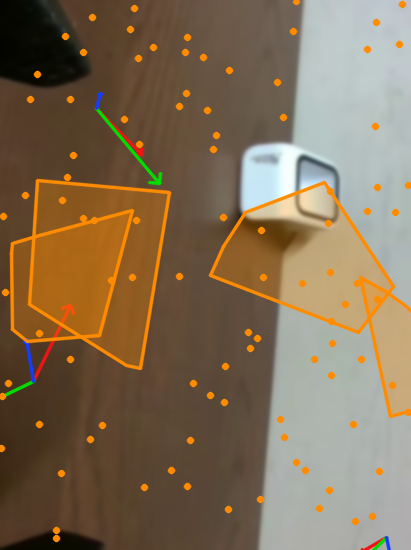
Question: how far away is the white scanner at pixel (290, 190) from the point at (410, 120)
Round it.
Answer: 22 cm

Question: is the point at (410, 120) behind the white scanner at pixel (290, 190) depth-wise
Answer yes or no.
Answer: Yes

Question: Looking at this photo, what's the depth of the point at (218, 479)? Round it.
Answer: 46 cm

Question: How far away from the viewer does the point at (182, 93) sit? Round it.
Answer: 42 cm

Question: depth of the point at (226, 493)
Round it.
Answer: 47 cm

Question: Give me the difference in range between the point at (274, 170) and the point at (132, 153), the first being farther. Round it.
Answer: 12 cm

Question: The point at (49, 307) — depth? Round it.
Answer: 29 cm

